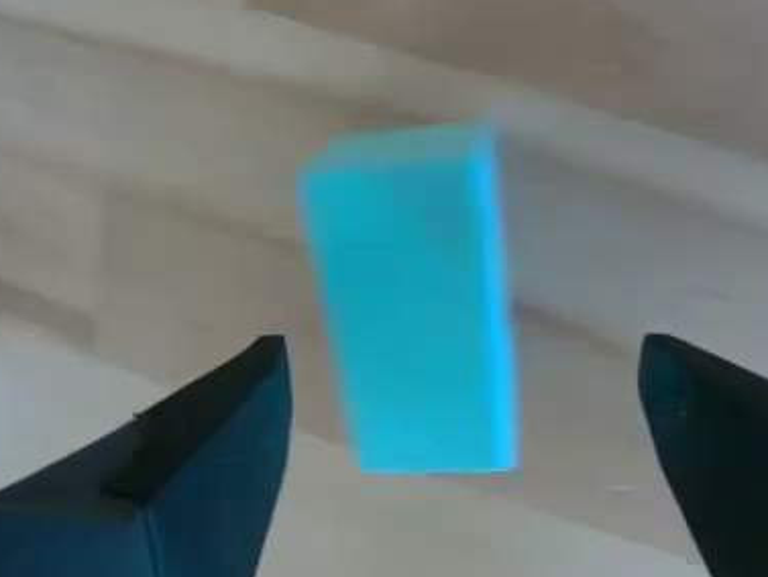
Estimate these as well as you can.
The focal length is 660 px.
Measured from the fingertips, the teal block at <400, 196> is 3 centimetres away.
